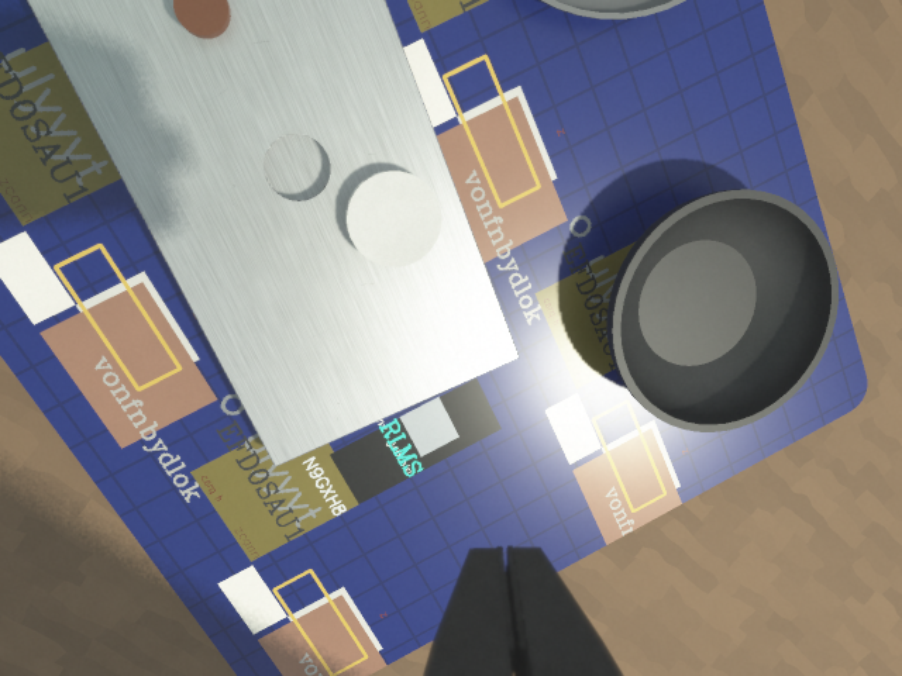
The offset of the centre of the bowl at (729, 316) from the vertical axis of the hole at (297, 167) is 18 cm.
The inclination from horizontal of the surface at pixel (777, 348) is 43°.
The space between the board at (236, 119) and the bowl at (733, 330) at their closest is 4 cm.
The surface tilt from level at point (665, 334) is 0°.
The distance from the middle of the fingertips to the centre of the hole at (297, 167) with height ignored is 8 cm.
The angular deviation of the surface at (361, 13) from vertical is 90°.
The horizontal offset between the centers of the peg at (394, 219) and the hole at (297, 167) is 4 cm.
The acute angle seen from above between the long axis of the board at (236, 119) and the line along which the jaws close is 69°.
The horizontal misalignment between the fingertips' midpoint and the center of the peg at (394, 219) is 5 cm.
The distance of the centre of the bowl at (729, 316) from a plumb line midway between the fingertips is 14 cm.
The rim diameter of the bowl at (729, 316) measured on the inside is 10 cm.
